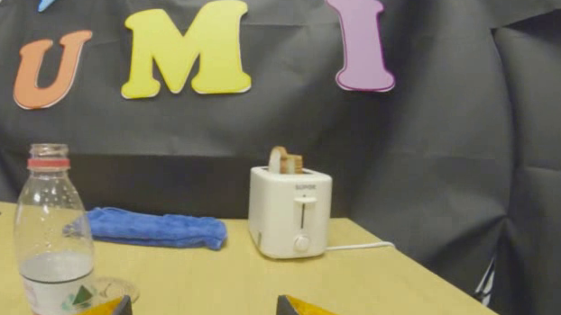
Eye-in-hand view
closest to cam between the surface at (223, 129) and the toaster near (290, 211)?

the toaster near (290, 211)

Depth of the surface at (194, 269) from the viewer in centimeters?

42.3 cm

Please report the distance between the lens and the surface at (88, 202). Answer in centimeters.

67.5 cm

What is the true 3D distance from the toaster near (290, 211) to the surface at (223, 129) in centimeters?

31.5 cm

